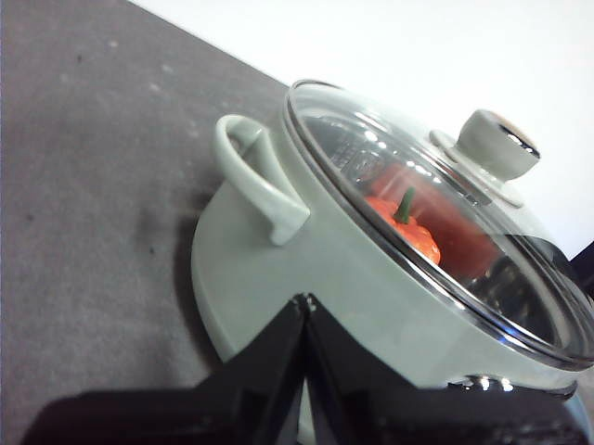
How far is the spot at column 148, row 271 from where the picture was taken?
Approx. 27.8 centimeters
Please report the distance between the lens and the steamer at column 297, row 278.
Approx. 20.3 centimeters
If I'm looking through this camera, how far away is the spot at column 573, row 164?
Approx. 113.6 centimeters
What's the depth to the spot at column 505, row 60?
Approx. 87.2 centimeters
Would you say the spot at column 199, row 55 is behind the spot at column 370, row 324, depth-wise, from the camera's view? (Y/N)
Y
